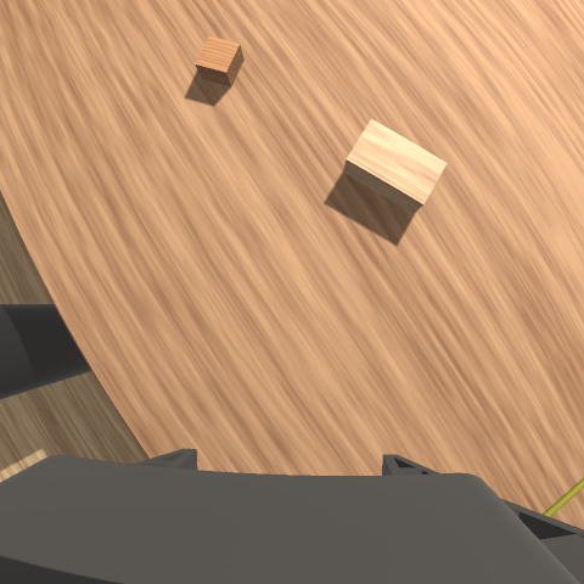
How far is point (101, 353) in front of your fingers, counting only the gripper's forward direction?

10.7 cm

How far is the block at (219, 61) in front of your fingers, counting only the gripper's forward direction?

8.7 cm

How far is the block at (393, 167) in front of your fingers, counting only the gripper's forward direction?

8.3 cm

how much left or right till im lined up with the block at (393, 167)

right 4.8 cm

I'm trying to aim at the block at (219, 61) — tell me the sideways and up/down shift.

left 4.7 cm and up 19.2 cm

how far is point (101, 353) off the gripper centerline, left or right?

left 11.8 cm

